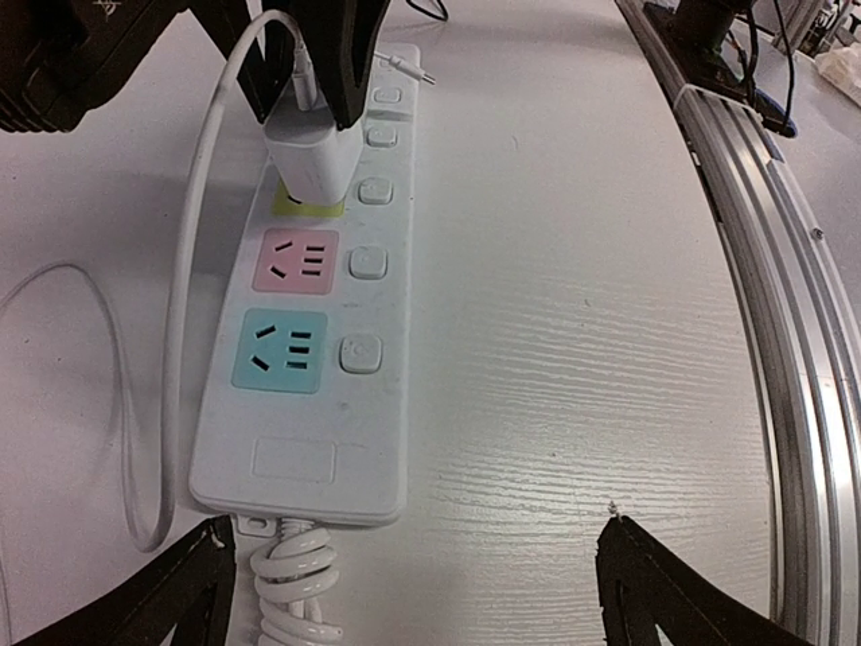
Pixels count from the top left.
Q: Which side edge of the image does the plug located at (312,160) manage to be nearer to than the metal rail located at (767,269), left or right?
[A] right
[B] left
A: [B]
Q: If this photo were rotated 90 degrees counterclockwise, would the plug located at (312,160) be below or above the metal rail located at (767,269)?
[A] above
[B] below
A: [B]
